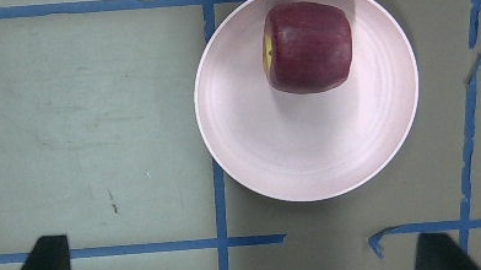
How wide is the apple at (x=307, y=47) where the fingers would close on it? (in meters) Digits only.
0.072

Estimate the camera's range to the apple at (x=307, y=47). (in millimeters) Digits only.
440

